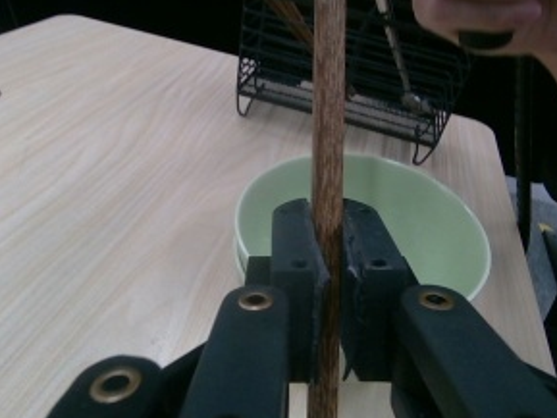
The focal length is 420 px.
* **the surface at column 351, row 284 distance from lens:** 8 cm
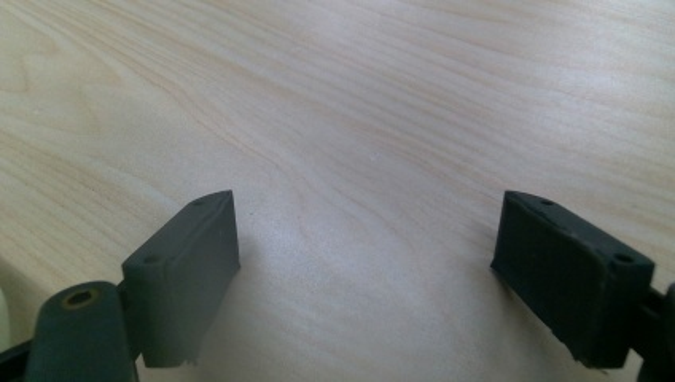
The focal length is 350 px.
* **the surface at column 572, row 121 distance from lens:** 13 cm
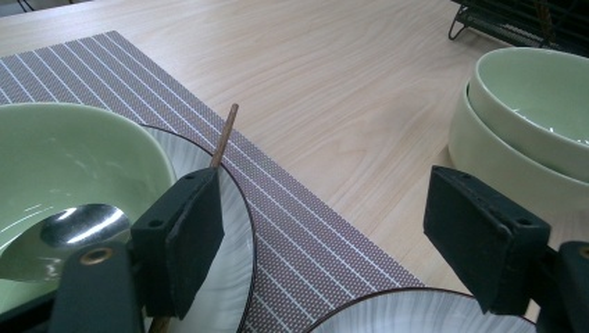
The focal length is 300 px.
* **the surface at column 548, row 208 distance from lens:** 19 cm
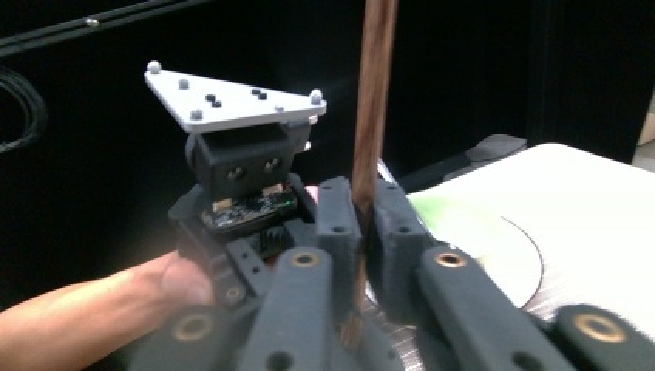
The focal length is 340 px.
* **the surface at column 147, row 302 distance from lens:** 28 cm
